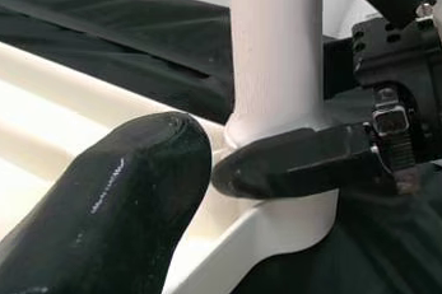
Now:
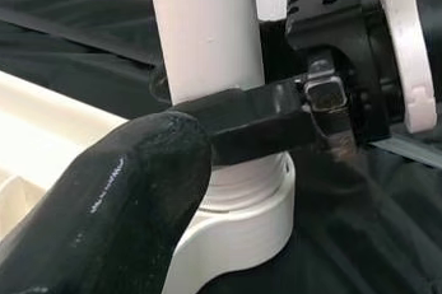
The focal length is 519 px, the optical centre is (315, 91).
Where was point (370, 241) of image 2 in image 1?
[404, 243]
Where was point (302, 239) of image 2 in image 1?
[337, 240]
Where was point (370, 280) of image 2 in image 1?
[404, 282]
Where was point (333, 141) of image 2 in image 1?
moved
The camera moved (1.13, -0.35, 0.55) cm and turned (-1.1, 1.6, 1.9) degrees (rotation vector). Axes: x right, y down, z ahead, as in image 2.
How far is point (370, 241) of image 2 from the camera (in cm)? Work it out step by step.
Match in image 1: (404, 243)
Lens distortion: small
Without the rotation = (404, 243) rotated by (1.1, -1.6, -1.9) degrees = (393, 229)
Disparity in x = 393 - 370 = 23 px
Pixels from centre = 393 - 315 = 78 px
Depth = (focal length × move right - pixels from centre × move ahead) / disparity = (519 × 1.13 - 78 × 0.55) / 23 = (586.47 - 42.9) / 23 = 543.57 / 23 = 23.6 cm
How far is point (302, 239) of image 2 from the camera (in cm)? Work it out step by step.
Match in image 1: (337, 240)
Lens distortion: small
Without the rotation = (337, 240) rotated by (1.1, -1.6, -1.9) degrees = (327, 229)
Disparity in x = 327 - 302 = 25 px
Pixels from centre = 327 - 315 = 12 px
Depth = (focal length × move right - pixels from centre × move ahead) / disparity = (519 × 1.13 - 12 × 0.55) / 25 = (586.47 - 6.6) / 25 = 579.87 / 25 = 23.2 cm
